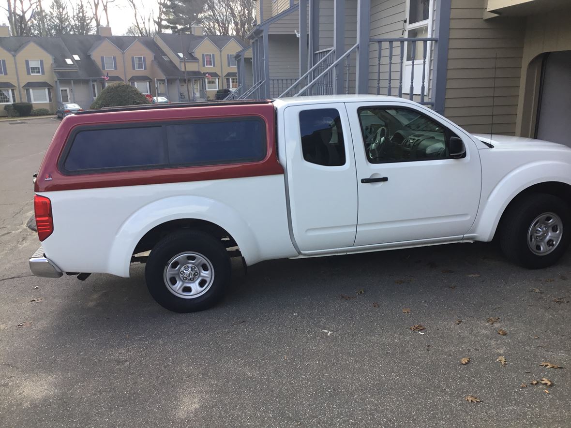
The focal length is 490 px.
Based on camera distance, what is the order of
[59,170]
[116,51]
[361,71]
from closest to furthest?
[59,170]
[361,71]
[116,51]

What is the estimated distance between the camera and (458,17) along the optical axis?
8.34 meters

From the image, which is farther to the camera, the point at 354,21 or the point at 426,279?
the point at 354,21

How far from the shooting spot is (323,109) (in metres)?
4.70

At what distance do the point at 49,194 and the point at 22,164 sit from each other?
1349cm

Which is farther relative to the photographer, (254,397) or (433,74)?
(433,74)

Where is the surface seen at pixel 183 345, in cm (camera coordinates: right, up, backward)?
(-86, -111, -412)

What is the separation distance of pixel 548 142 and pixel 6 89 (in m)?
57.4

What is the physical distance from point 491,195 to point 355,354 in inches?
90.9

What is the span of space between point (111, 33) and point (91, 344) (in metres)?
62.6

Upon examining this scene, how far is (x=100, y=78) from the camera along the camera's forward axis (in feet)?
177

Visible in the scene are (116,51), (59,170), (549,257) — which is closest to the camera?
(59,170)

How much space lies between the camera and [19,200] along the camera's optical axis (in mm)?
10234

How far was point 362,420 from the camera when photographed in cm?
310

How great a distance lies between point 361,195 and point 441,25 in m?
5.08

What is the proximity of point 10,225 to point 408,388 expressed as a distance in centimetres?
748

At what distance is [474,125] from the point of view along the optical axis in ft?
29.3

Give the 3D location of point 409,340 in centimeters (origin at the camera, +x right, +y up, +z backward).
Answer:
(102, -104, -402)

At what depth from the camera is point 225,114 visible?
4.52 meters

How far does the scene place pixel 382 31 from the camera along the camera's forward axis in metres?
12.5

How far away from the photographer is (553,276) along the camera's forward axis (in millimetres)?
5062

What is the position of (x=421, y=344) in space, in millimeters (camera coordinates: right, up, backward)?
(1096, -1051, -3955)
